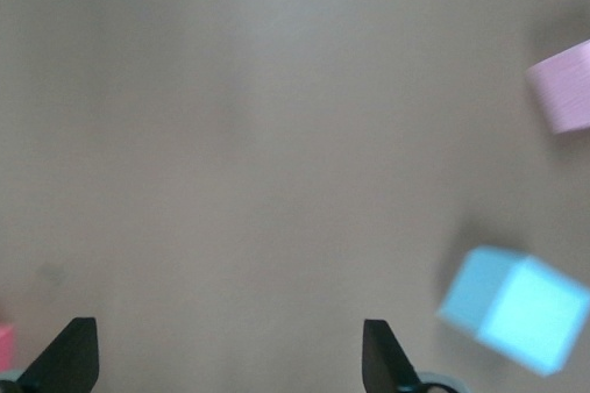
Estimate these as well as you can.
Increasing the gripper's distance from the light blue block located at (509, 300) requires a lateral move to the left.
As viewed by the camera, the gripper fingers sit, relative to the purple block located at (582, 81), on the left.
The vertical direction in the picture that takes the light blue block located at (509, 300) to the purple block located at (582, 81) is up.
